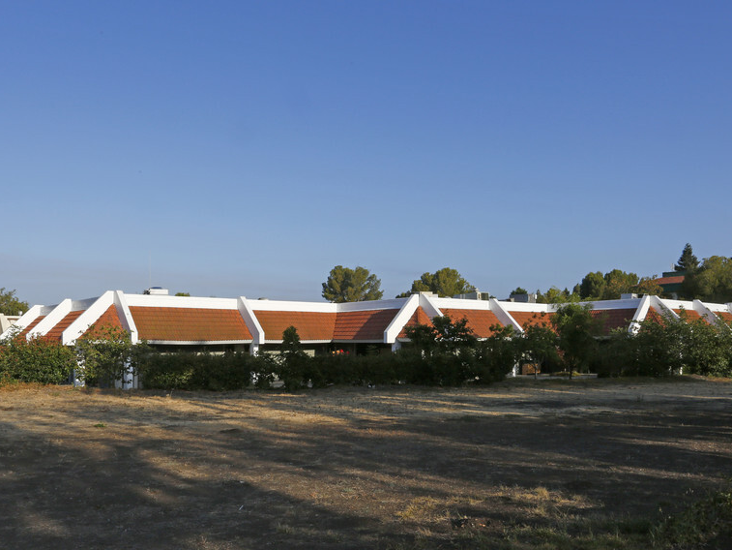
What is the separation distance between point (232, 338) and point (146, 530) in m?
25.2

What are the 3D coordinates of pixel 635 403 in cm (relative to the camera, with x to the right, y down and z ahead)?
(801, 381, 1995)

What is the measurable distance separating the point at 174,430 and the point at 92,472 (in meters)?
4.39

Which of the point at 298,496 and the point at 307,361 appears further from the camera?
the point at 307,361

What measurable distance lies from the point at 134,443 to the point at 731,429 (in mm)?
11905

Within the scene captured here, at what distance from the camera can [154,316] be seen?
3070 cm

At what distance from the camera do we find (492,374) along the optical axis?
26.7 meters

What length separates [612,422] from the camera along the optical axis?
50.1 feet

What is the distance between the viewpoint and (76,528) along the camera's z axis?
6.88m

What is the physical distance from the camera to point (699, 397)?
21982mm

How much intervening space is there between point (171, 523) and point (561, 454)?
21.7ft

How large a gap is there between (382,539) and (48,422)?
11037 mm

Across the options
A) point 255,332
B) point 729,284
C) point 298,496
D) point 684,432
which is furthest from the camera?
point 729,284

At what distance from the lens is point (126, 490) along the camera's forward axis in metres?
8.52

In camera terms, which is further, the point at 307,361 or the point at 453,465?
the point at 307,361

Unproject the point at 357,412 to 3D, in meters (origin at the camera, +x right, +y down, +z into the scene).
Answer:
(-0.23, 3.56, 17.25)

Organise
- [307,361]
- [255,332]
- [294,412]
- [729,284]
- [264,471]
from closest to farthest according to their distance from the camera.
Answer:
[264,471] < [294,412] < [307,361] < [255,332] < [729,284]

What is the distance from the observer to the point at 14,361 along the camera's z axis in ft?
76.1

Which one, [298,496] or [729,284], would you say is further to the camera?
[729,284]

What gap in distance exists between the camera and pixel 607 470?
31.7 ft

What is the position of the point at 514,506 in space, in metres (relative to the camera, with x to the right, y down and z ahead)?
(1.69, 2.63, 7.59)

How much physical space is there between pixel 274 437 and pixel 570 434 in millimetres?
5908

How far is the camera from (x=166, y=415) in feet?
54.0
